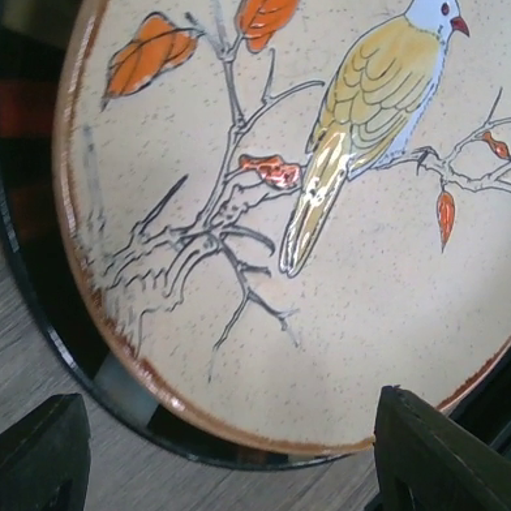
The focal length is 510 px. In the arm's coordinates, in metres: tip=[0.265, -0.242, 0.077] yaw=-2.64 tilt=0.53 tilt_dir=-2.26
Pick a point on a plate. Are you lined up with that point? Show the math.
Plate: at (326, 131)
Going straight down, the gripper lands at: (164, 349)
Gap right in the image ≈ 0.058 m
Gap up in the image ≈ 0.050 m
Image right, in the arm's axes = (cos(yaw), sin(yaw)) = (cos(-2.64), sin(-2.64)) = (-0.877, -0.481)
Image up, in the arm's axes = (-sin(yaw), cos(yaw)) = (0.481, -0.877)
Move = gap right × image right + gap up × image up = 0.058 × (-0.877, -0.481) + 0.050 × (0.481, -0.877) = (-0.027, -0.072) m
Goal = tip + move = (0.265, -0.242) + (-0.027, -0.072) = (0.238, -0.314) m
Distance to move = √((-0.027)² + (-0.072)²) = 0.077 m
Lined up (within 0.02 m)? 0.077 ≥ 0.02, so no
